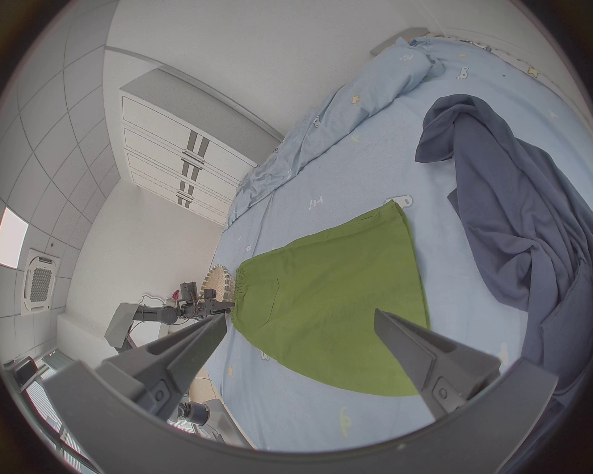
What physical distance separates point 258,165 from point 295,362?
4.634 feet

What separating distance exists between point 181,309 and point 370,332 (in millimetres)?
521

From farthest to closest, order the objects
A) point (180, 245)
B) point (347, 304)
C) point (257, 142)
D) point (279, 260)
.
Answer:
point (180, 245) > point (257, 142) > point (279, 260) > point (347, 304)

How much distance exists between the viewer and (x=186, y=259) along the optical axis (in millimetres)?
2561

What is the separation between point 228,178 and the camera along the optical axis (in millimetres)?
1526

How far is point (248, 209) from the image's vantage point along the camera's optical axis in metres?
0.976

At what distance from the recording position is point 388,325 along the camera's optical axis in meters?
0.071

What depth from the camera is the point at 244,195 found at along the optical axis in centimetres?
97.0

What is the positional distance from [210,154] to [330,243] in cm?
149.1

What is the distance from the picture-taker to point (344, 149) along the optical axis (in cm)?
43.1

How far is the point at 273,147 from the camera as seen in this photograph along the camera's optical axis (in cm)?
148.0

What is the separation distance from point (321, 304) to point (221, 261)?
947 mm

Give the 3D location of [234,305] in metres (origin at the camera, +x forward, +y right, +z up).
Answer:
(0.453, -0.188, -0.206)

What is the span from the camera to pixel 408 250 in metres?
0.189

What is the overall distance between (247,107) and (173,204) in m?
1.974

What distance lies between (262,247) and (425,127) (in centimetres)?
56.3

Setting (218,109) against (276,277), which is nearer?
(276,277)

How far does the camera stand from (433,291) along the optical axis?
0.155 meters

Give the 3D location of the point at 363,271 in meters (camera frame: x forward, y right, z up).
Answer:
(0.227, 0.101, -0.051)

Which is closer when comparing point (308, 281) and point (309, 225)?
point (308, 281)

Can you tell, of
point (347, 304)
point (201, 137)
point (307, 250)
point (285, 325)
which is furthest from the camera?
point (201, 137)

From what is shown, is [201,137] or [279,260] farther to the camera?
[201,137]

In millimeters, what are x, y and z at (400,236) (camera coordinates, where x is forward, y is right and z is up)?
(208, 152, 2)
